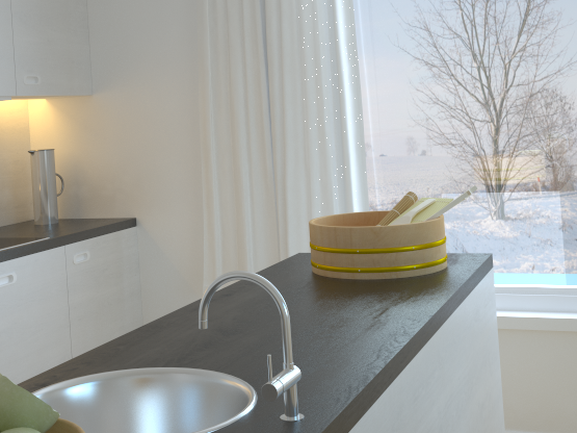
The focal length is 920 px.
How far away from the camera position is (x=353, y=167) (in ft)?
12.8

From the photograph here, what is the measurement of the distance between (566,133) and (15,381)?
2.35 m

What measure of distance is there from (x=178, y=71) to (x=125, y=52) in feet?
0.99

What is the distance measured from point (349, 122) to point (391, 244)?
1.50 m

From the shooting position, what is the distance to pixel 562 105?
3736 millimetres

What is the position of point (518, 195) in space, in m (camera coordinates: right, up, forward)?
(0.93, 0.09, 3.84)

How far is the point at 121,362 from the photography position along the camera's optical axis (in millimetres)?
1762

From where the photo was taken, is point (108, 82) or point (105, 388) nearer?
point (105, 388)

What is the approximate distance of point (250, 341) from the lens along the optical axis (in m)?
1.87

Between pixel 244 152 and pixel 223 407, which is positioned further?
pixel 244 152

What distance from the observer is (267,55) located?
3.94m

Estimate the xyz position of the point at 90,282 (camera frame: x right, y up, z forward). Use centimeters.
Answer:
(-86, -29, 402)

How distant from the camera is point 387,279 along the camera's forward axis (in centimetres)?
246

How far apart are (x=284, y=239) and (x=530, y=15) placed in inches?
54.1

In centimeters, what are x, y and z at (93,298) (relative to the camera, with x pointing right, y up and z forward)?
(-85, -36, 404)

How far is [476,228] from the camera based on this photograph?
392 cm

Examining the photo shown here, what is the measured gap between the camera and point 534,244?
385 centimetres

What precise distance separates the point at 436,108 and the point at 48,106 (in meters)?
1.91

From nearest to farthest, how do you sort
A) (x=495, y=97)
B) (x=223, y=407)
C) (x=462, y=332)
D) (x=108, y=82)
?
1. (x=223, y=407)
2. (x=462, y=332)
3. (x=495, y=97)
4. (x=108, y=82)

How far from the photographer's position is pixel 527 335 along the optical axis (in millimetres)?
3815

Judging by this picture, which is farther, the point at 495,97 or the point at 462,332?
the point at 495,97

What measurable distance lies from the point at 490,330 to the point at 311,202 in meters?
1.38

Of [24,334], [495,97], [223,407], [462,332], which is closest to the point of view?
[223,407]
